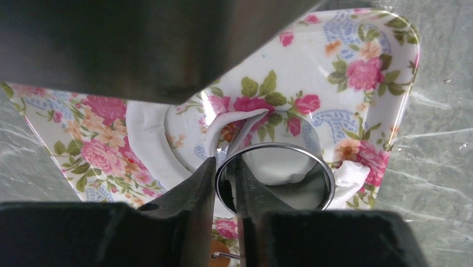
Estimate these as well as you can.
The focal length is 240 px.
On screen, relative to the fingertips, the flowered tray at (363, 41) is higher.
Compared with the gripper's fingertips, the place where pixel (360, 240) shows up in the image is lower.
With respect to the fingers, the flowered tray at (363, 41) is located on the right.
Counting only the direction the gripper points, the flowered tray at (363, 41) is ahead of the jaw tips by 2.3 centimeters.
